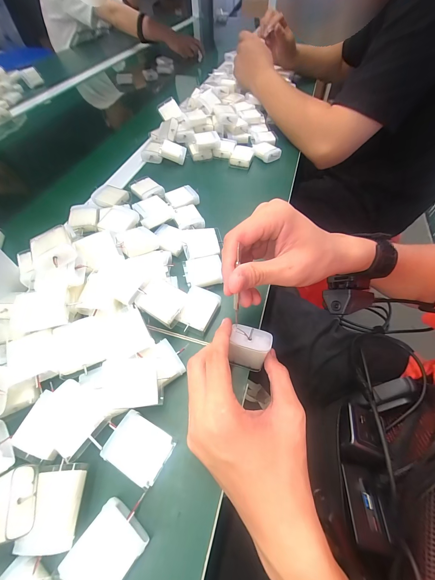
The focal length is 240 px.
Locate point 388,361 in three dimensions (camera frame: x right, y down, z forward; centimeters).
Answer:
(26.1, 10.8, 37.1)

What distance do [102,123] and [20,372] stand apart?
185.4cm

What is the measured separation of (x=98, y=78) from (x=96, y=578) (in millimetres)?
1822

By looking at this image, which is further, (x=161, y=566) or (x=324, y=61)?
(x=324, y=61)

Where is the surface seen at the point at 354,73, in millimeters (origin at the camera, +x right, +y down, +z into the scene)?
(242, -381, 430)

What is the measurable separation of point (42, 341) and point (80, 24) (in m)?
1.604

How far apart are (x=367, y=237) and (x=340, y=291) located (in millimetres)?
63

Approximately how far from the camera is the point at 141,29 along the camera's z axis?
1.037m

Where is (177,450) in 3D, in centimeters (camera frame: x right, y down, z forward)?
(-3.6, 14.5, 22.0)

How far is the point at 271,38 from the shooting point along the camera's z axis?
62.2 centimetres

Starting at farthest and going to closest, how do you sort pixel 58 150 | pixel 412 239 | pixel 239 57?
pixel 58 150 → pixel 412 239 → pixel 239 57

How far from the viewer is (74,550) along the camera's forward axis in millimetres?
173

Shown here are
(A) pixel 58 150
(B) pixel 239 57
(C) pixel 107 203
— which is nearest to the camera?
(C) pixel 107 203

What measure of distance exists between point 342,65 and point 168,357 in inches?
40.30

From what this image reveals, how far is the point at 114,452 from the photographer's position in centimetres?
20.6

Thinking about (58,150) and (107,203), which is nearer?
(107,203)

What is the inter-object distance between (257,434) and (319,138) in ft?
1.719

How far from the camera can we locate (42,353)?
0.236 meters

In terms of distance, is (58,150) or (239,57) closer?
(239,57)

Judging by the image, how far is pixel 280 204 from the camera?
20.6cm

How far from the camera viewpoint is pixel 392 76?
408mm

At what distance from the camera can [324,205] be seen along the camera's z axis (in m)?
0.694

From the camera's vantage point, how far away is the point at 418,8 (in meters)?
0.369
